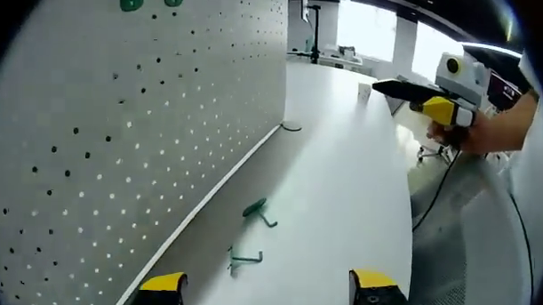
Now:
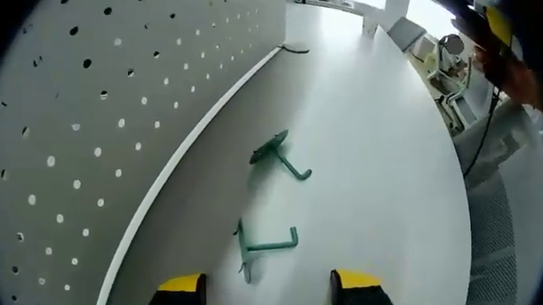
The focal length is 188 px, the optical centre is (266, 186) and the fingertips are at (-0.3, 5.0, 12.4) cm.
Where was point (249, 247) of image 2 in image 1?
[234, 257]
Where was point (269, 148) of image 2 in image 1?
[254, 208]
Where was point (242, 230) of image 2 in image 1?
[232, 249]
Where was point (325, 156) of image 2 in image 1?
[295, 213]
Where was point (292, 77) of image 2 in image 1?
[282, 156]
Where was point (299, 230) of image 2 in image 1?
[264, 253]
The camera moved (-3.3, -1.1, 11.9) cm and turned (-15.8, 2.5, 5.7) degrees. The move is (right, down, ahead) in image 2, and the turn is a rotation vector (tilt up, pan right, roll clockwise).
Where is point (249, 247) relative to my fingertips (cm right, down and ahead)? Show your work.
Same point in image 1: (234, 257)
Lens distortion: too large to triangulate
Depth ≈ 12.5 cm
Right of the camera ≈ -1.2 cm
Down from the camera ≈ 4.2 cm
Offset = (right, down, depth) - fingertips = (-1.2, 4.2, 12.5) - (-0.3, 5.0, 12.4) = (-0.9, -0.8, 0.1) cm
Would closing now pinch that exact spot? yes
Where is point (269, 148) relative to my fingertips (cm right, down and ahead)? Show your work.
Same point in image 1: (254, 208)
Lens distortion: small
With the camera's turn undone = (254, 208) rotated by (15.8, -2.5, -5.7) degrees = (245, 157)
Shift in x = 245 - 269 = -24 px
Pixels from centre = 245 - 266 = -21 px
Depth = (focal length · move right - pixels from centre · move ahead) / shift = (188 · (-3.3) - (-21) · 11.9) / (-24) = (-620.4 - (-249.9)) / (-24) = -370.5 / (-24) = 15.4 cm
Right of the camera = (x - centre x) · depth / focal length = (269 - 266) · 15.4 / 188 = 0.2 cm
Down from the camera = (y - centre y) · depth / focal length = (148 - 186) · 15.4 / 188 = -3.1 cm
Offset = (right, down, depth) - fingertips = (0.2, -3.1, 15.4) - (-0.3, 5.0, 12.4) = (0.5, -8.1, 3.0) cm
Would closing now pinch that exact spot? no
